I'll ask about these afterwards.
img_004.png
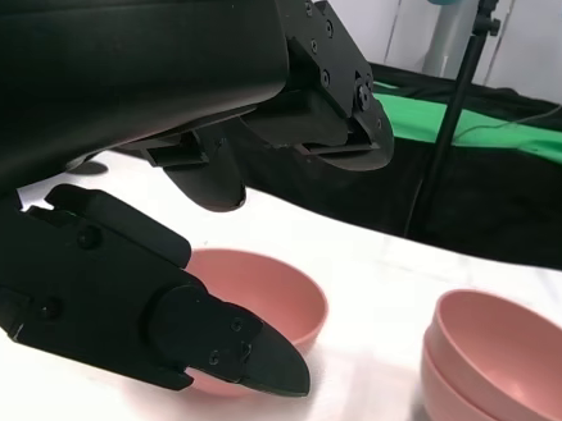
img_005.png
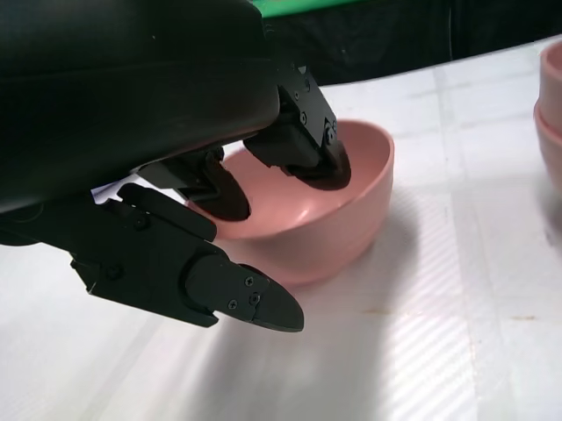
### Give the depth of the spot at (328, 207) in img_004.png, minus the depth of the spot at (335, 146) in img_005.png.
77.3cm

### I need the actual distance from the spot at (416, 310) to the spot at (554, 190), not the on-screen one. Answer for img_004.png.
~50.7cm

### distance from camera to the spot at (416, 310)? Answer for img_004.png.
~44.3cm

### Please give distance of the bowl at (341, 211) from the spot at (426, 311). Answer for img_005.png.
~6.1cm

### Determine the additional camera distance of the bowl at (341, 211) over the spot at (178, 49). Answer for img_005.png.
~8.0cm

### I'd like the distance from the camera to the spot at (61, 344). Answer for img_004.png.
~8.9cm

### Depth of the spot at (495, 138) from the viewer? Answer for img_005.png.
~25.5cm

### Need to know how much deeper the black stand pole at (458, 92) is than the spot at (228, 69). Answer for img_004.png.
~73.9cm

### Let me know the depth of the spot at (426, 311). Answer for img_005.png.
~15.6cm

